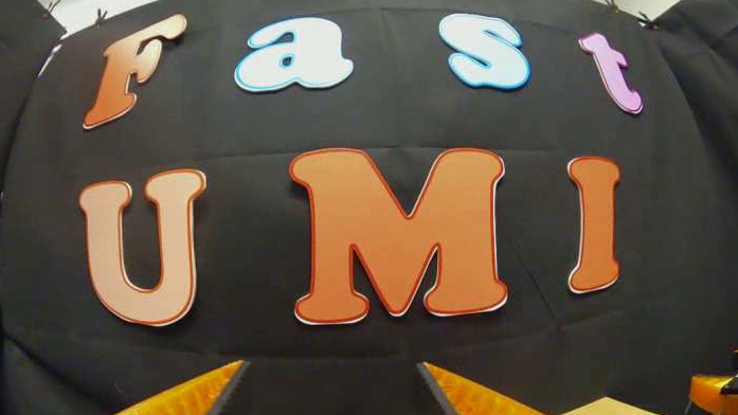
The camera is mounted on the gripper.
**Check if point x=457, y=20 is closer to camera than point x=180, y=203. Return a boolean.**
false

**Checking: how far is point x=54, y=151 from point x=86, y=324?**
151 millimeters

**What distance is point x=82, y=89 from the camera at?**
184 millimeters

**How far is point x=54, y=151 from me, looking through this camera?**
171 millimeters

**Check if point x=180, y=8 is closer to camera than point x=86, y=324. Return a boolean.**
false

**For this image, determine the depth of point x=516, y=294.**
192 millimeters

